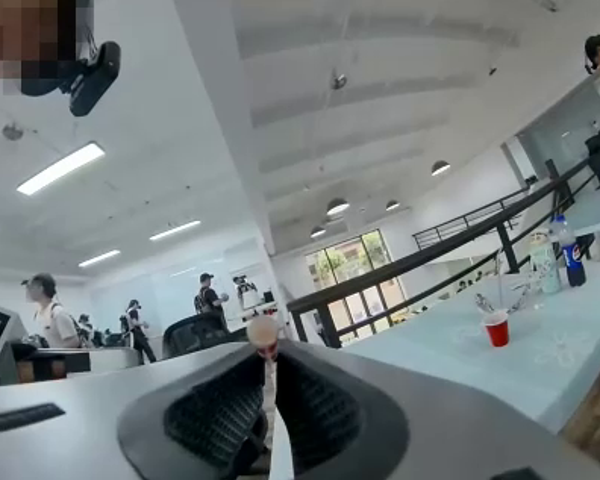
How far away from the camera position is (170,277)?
5183 mm

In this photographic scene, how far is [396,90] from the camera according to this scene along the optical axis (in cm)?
408.5

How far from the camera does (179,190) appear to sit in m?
4.791

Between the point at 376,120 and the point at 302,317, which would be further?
the point at 376,120

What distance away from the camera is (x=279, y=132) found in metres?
4.239

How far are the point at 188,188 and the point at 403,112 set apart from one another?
17.820 feet

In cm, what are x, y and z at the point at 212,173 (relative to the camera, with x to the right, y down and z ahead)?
(-191.3, -148.2, 469.3)

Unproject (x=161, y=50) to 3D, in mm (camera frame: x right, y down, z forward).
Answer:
(-1510, -2162, 1823)

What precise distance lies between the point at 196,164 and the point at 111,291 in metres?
4.158

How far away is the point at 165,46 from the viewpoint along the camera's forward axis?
180.7 centimetres

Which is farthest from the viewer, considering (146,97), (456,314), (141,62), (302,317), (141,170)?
(141,170)

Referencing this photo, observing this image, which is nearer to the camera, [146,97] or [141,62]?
[141,62]

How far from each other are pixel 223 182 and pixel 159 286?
3.104m

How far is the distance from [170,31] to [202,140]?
6.696ft

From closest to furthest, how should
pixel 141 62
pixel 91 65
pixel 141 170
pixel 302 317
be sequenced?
pixel 91 65
pixel 302 317
pixel 141 62
pixel 141 170

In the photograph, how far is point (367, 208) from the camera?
719.9 centimetres

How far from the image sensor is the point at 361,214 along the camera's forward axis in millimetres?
7244

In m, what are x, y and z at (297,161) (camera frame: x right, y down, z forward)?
(-0.031, -1.932, 5.436)

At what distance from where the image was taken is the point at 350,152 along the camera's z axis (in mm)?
5743

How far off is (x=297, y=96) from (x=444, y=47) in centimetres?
294.0

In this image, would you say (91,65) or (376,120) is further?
(376,120)

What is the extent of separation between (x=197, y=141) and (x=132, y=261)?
3878 mm

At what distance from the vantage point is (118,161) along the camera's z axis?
10.066 ft
